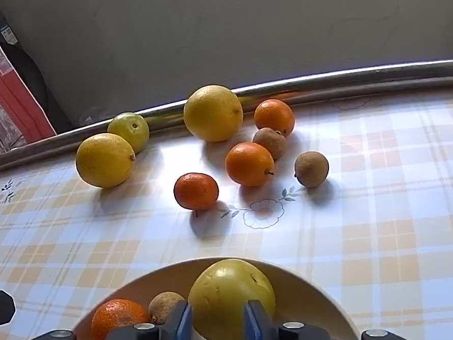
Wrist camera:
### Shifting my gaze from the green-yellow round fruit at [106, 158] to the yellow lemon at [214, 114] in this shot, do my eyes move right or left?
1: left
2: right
2

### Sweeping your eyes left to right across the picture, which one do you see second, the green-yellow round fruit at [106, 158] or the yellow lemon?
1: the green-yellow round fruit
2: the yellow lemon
2

